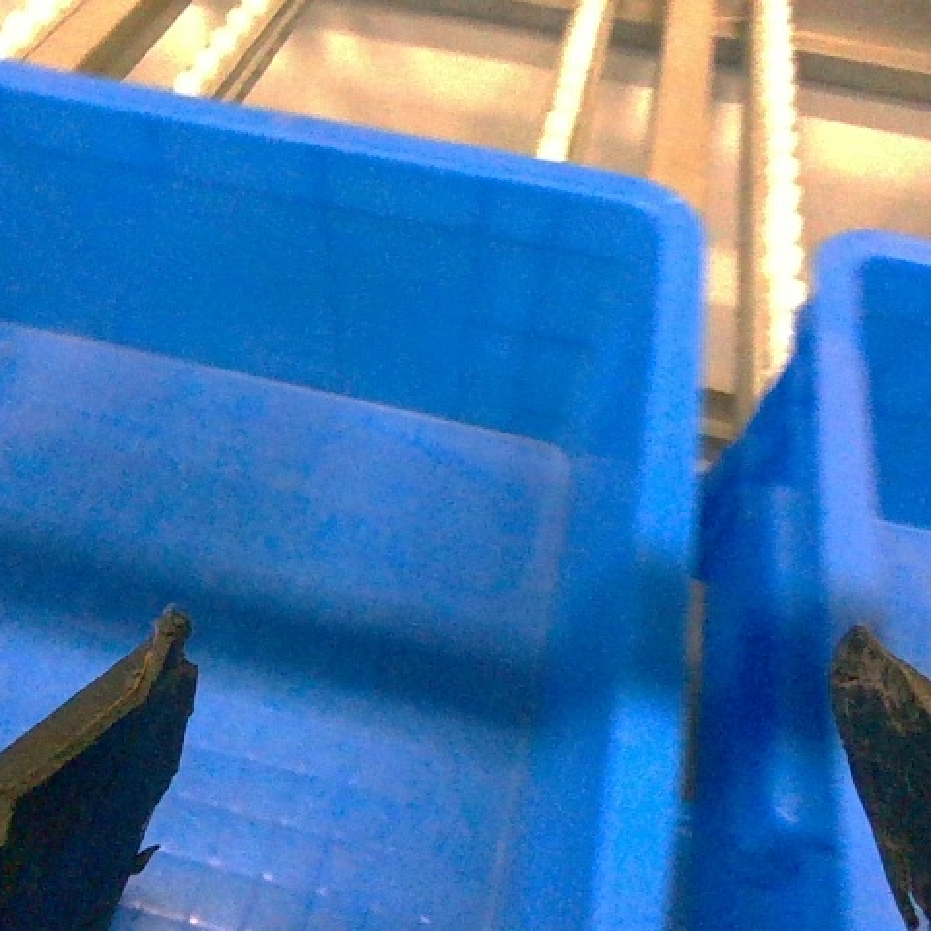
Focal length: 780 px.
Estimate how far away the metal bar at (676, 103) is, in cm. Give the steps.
Real span ≈ 4.4 cm
Opposite edges: (655, 102), (711, 106)
Span in the image = √((711 − 655)² + (106 − 102)²) = 56 px
Depth = focal length × real span ÷ span in the image = 780 × 4.4 ÷ 56 = 61.3 cm
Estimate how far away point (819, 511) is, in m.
0.22
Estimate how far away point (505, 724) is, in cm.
33.6
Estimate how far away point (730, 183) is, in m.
0.67
